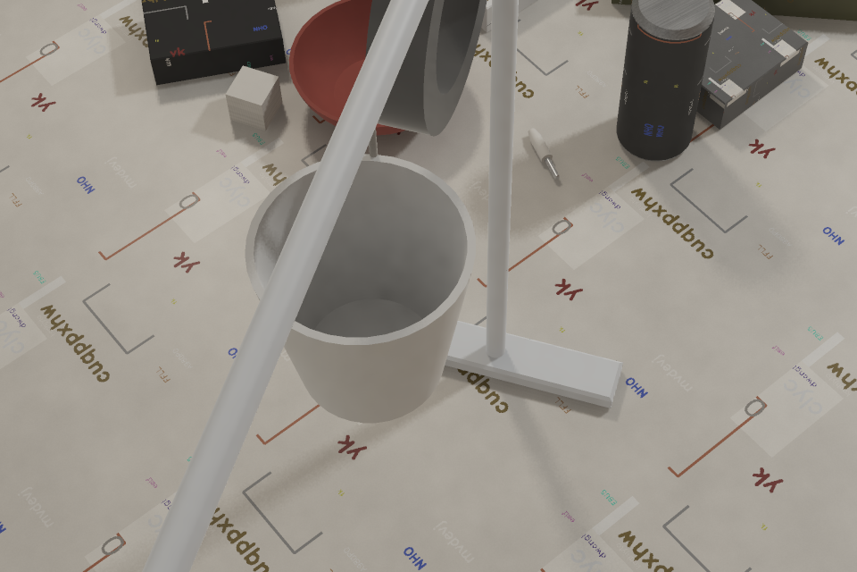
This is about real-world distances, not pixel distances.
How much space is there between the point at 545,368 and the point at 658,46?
0.22m

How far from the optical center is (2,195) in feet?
3.66

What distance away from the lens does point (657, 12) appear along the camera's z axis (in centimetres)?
101.7

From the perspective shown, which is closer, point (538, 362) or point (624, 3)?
point (538, 362)

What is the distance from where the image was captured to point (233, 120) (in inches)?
45.20

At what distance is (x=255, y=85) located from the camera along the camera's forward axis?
1129mm

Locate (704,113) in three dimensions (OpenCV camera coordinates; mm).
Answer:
(195, -122, 1136)

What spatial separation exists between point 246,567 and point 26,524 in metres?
0.14

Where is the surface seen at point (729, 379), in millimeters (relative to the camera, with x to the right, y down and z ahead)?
(192, 60, 1025)

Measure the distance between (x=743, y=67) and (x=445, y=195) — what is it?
0.61 metres

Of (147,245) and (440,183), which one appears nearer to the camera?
(440,183)

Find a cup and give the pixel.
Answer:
[373,287]

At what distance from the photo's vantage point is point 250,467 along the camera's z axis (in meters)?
1.00

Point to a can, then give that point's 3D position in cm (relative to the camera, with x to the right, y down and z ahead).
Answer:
(663, 76), at (15.2, -13.6, 104.1)

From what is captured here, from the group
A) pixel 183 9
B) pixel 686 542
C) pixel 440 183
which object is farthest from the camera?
pixel 183 9

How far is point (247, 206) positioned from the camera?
3.633ft

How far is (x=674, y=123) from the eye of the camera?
1.08 metres

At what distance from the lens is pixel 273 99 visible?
1.14 meters

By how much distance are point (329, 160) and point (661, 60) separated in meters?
0.54
